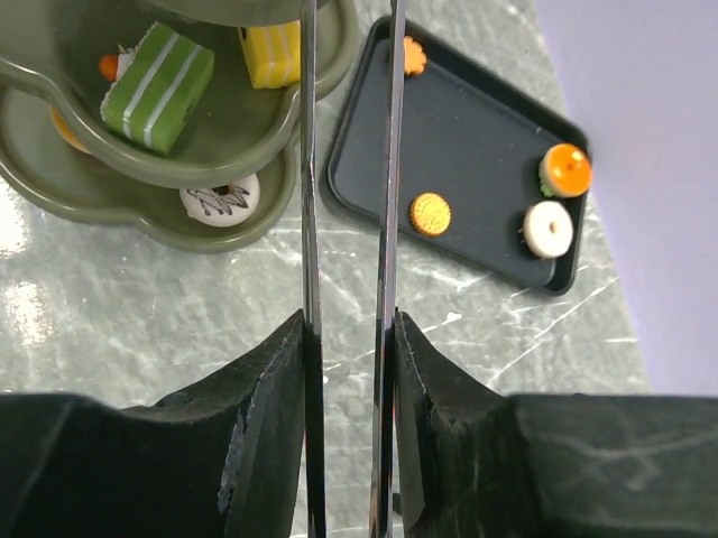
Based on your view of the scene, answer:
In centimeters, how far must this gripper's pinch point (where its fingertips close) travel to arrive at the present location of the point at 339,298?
29.8

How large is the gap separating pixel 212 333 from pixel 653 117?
0.566 meters

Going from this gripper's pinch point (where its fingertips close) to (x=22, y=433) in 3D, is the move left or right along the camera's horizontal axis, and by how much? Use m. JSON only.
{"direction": "left", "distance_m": 0.020}

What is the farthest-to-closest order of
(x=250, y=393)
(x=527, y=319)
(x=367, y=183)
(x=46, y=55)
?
(x=527, y=319)
(x=367, y=183)
(x=46, y=55)
(x=250, y=393)

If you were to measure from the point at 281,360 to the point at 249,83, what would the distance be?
22.7 centimetres

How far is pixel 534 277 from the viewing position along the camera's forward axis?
0.555 meters

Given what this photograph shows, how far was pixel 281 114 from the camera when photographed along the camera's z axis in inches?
10.80

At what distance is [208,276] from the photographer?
15.63 inches

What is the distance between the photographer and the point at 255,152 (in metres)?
0.264

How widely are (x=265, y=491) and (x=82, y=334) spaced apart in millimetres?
357

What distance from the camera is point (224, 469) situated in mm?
54

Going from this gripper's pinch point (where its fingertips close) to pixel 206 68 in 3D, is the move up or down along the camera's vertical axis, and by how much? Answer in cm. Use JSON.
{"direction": "up", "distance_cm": 13.1}

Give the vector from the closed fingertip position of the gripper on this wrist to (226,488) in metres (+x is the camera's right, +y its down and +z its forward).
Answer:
(-0.013, 0.010, -0.092)

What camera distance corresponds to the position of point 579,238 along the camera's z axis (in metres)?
0.567

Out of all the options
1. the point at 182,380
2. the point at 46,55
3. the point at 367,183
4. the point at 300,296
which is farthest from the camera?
the point at 367,183

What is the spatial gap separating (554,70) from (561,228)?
0.248m

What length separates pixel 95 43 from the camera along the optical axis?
0.247 metres

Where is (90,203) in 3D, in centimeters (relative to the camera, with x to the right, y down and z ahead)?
(-22.7, -5.2, 35.8)

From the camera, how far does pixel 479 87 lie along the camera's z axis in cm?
55.4

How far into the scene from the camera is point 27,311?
1.112 ft

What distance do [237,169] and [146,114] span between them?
5.5 cm

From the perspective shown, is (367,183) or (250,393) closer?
(250,393)

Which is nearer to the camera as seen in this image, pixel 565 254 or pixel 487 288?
pixel 487 288

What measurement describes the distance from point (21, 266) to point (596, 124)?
0.666 meters

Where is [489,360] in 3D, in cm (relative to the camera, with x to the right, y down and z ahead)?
(14.1, 10.9, 51.1)

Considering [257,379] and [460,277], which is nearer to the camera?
[257,379]

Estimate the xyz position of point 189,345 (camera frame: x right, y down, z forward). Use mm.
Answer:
(-156, 69, 383)
